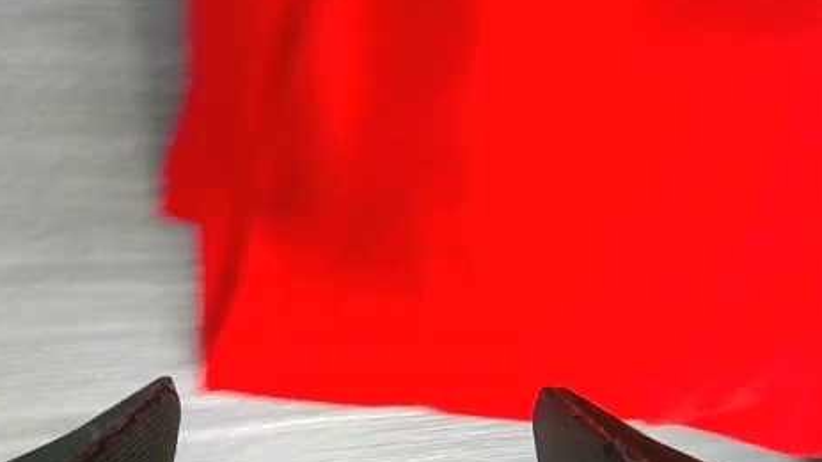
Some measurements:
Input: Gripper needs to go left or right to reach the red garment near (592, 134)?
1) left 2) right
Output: 2
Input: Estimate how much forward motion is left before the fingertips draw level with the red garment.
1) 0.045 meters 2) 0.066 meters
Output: 2
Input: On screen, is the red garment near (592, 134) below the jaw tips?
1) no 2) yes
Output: 1
